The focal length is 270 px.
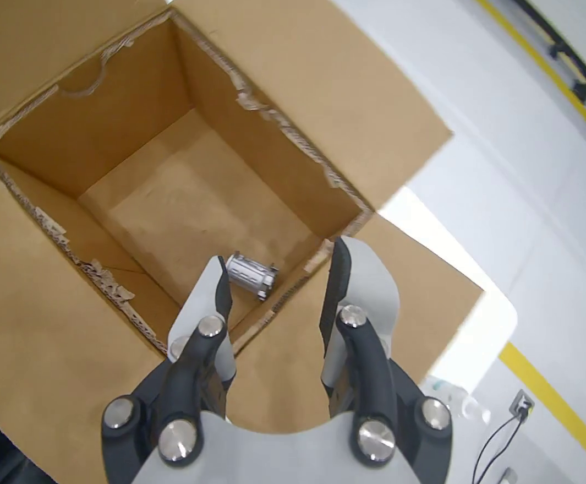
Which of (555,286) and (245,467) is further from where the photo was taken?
(555,286)

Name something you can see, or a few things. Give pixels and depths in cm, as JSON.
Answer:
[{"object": "small silver metal cylinder", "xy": [250, 274], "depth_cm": 34.1}]

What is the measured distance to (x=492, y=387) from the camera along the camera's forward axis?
3.683 ft

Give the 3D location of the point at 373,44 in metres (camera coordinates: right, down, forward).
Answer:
(0.085, -0.208, 0.278)

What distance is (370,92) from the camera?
0.906ft

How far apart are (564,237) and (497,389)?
893 mm

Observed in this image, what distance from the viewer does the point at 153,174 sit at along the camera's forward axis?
390mm

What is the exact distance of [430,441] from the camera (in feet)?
0.203

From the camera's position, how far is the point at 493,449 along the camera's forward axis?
1.073 m

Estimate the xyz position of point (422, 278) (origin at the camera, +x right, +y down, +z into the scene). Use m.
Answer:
(0.113, 0.034, 0.235)

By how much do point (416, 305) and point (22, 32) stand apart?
0.429 m

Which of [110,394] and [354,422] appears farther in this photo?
[110,394]

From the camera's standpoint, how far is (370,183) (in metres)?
0.272

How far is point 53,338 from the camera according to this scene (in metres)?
0.197

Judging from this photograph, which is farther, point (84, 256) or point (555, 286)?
point (555, 286)

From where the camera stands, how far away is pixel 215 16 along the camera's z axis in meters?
0.265

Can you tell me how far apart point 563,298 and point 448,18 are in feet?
5.368

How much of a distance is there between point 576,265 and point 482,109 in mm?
960
